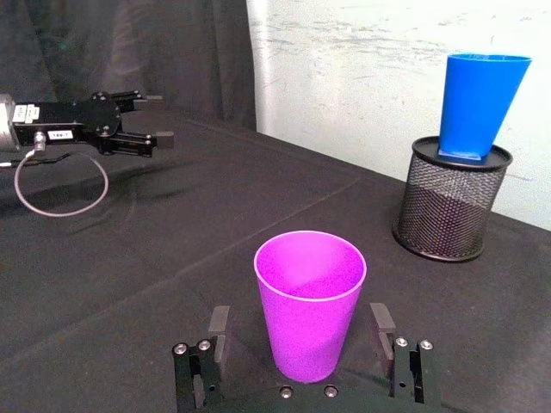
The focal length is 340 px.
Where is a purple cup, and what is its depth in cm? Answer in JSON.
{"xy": [311, 271], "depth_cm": 23.1}
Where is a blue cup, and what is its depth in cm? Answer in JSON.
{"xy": [483, 82], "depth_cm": 26.9}
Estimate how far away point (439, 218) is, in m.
0.308
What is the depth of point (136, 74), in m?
0.793
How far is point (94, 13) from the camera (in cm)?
70.0
